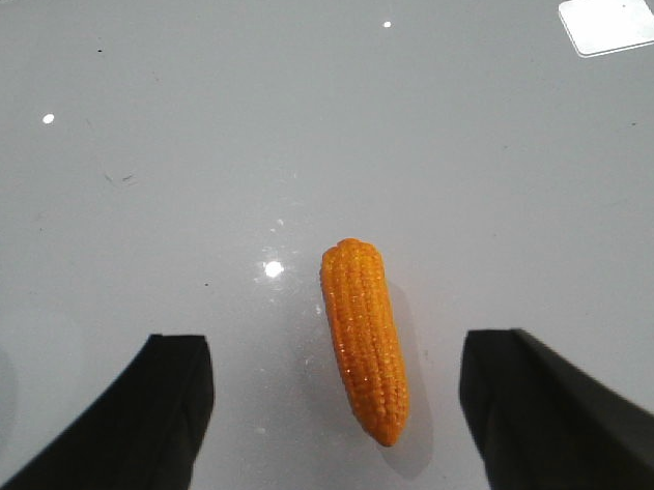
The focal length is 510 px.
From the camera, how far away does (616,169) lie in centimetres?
39.2

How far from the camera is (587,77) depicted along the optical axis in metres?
0.442

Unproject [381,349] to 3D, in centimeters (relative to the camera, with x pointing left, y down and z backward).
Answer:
(-3.4, 6.5, -31.9)

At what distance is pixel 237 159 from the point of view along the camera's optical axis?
48.0 centimetres

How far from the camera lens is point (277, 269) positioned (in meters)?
0.410

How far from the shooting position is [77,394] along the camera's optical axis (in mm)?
390

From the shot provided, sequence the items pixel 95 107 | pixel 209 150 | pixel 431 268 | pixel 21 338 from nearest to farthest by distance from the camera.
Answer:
pixel 431 268, pixel 21 338, pixel 209 150, pixel 95 107

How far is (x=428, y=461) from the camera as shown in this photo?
1.052 feet

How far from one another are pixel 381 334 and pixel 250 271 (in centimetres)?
13.7

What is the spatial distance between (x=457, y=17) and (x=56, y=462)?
0.539 meters

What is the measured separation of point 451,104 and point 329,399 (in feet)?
0.914

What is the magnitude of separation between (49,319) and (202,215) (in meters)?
0.152

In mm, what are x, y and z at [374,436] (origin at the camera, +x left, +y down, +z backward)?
(-29, 116, -313)

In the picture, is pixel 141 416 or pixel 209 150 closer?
pixel 141 416

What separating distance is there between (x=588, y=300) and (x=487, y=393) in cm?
29.1

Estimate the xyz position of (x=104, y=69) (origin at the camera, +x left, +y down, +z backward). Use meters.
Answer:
(0.259, -0.204, -0.594)

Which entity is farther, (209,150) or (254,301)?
(209,150)

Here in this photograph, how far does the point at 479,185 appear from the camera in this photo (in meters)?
0.410

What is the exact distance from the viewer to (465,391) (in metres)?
0.110

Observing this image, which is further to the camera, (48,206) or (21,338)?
(48,206)

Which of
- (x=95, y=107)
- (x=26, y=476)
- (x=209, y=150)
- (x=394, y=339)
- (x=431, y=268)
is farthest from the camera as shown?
(x=95, y=107)

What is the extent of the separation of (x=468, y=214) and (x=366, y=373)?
0.158m

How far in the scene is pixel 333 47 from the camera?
1.743ft
